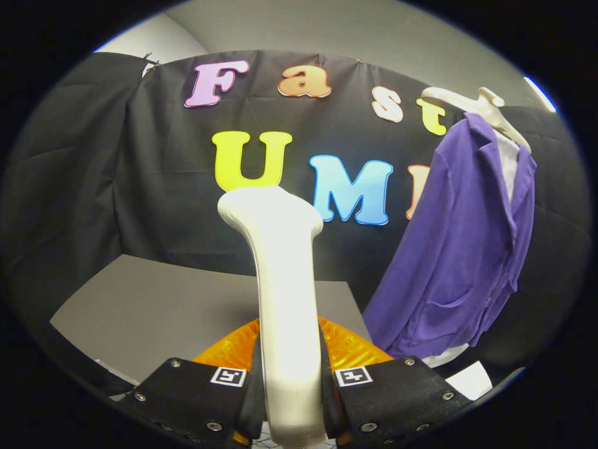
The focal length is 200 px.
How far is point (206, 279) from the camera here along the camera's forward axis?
34.7cm

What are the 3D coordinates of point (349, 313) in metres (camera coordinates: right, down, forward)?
(0.085, 0.169, 0.302)

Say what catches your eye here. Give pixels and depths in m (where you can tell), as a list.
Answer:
- white steamer handle [286,299]: 0.108 m
- black cloth wall [74,205]

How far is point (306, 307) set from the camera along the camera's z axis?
4.26 inches

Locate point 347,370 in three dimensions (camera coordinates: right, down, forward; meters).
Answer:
(0.021, 0.068, 0.062)

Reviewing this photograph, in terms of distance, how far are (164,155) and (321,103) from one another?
689 mm

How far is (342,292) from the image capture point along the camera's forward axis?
1.194 ft

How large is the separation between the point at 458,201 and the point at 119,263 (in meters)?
0.697

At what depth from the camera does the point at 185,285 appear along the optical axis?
0.318 meters

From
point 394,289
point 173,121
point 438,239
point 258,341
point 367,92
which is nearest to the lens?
point 258,341

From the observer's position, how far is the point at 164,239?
28.94 inches

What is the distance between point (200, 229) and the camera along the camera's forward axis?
0.753m

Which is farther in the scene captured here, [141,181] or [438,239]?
[141,181]

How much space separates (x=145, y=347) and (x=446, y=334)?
1.797ft

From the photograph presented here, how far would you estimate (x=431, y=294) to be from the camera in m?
0.284

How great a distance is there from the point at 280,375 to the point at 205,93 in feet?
3.239

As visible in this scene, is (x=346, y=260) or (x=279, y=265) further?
(x=346, y=260)

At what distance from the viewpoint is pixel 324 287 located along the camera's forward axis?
38.0 centimetres
